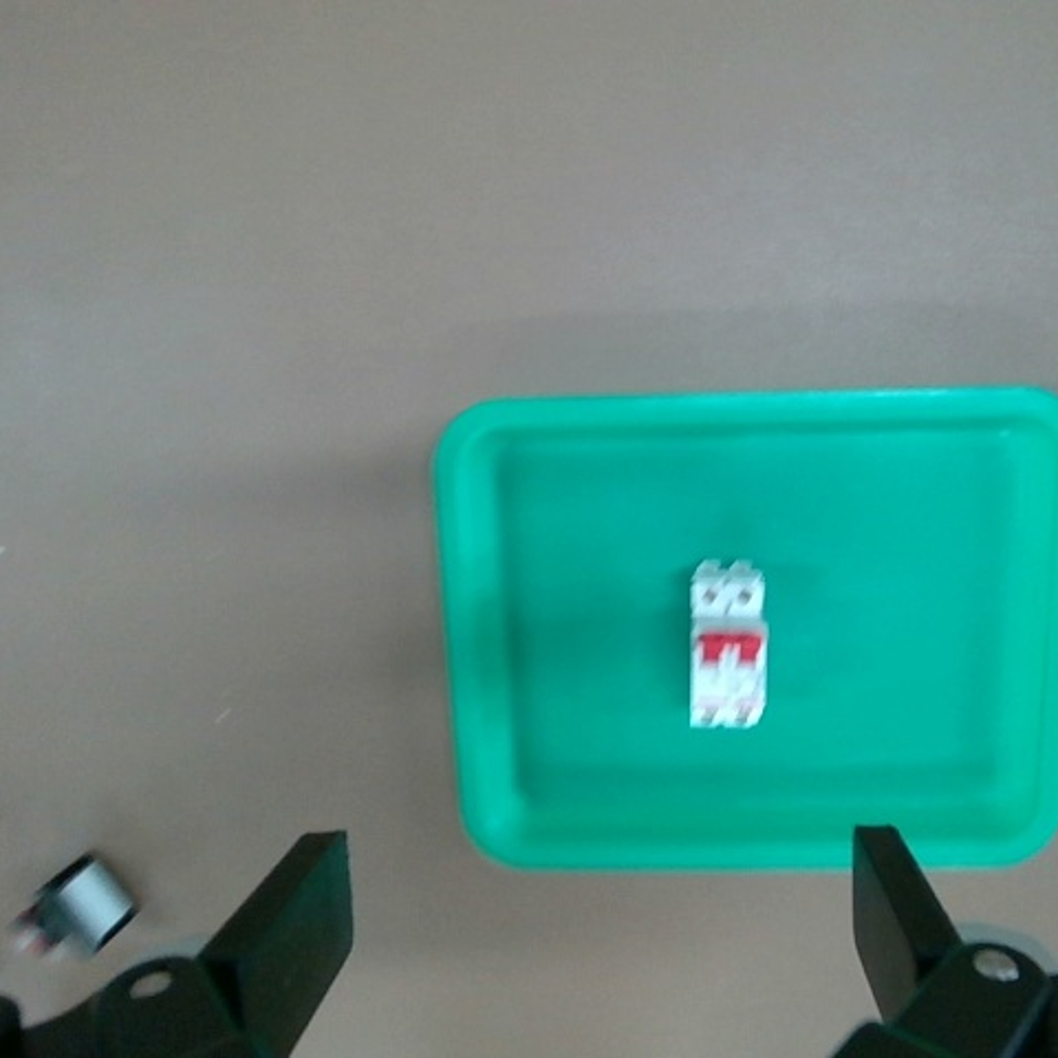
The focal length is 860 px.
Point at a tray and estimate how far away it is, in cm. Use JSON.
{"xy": [909, 519], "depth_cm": 46.2}
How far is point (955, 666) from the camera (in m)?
0.477
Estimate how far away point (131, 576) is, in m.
0.486
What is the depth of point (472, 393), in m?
0.457
